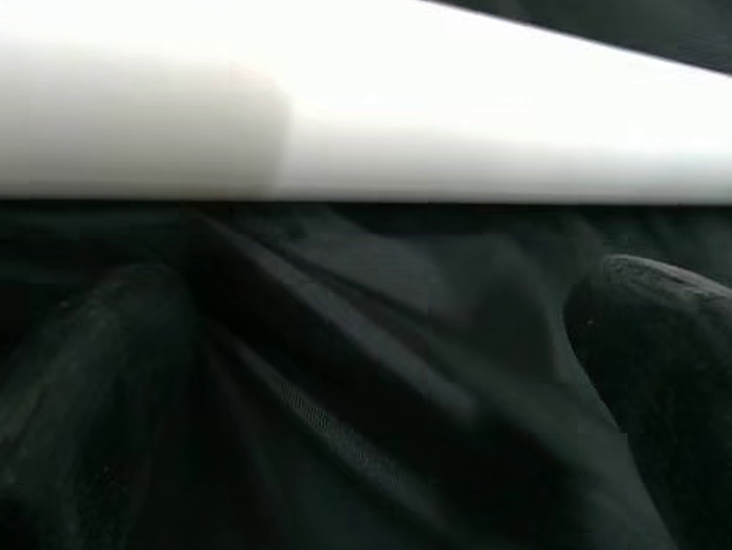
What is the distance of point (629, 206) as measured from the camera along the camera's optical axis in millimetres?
148

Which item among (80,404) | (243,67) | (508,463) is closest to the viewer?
(80,404)

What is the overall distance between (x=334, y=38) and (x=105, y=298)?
5.2cm

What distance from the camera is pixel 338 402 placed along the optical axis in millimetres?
115

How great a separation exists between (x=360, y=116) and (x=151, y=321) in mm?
46

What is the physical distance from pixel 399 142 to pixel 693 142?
72 mm

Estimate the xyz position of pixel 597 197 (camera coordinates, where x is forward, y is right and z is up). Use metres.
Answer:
(0.136, 0.049, 0.016)

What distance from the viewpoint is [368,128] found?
0.103m

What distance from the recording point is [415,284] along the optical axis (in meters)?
0.118

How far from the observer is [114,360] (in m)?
0.071

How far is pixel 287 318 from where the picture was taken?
0.357 ft

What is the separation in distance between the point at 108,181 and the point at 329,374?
0.051 m

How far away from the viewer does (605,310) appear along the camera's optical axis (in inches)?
3.34

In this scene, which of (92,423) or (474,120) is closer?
(92,423)

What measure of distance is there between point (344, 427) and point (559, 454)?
3.6cm

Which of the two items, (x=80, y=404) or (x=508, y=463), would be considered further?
(x=508, y=463)

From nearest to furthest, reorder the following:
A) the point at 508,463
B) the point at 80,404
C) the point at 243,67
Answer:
the point at 80,404, the point at 243,67, the point at 508,463

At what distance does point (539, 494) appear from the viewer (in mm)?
110

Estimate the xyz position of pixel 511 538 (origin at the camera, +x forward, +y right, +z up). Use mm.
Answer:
(106, 24, -43)

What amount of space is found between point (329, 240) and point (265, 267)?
0.014m

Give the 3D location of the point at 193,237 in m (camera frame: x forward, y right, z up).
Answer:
(0.099, -0.027, 0.006)

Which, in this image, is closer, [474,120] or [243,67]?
[243,67]

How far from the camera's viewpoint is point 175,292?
0.088 meters
